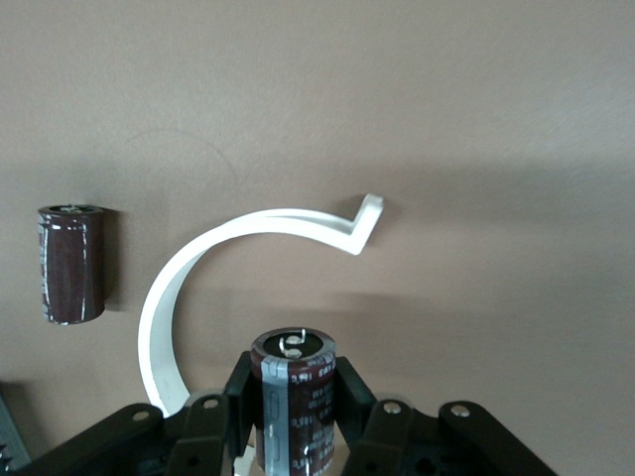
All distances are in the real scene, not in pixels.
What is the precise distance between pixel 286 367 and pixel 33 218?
196mm

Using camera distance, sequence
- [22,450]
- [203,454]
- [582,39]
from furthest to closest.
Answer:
[22,450], [582,39], [203,454]

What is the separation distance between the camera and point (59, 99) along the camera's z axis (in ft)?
0.686

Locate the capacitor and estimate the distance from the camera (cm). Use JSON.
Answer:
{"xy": [295, 398], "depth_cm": 12.6}

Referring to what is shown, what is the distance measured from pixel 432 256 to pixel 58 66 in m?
0.226

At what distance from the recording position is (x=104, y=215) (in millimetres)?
220

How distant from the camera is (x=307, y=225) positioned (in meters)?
0.184

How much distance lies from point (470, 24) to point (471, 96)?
0.033 meters

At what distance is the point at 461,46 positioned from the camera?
18.3cm

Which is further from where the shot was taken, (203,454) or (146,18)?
(146,18)

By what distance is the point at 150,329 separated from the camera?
0.207 metres

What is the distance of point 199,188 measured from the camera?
21.1 cm

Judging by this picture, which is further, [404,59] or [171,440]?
[404,59]

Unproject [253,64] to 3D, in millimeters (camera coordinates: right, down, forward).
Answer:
(-34, -90, 195)

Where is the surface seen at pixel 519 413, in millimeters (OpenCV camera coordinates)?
(114, 98, 219)

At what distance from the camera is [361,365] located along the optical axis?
22.3cm

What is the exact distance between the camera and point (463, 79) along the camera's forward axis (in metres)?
0.186

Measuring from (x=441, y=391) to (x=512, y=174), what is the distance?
127 millimetres
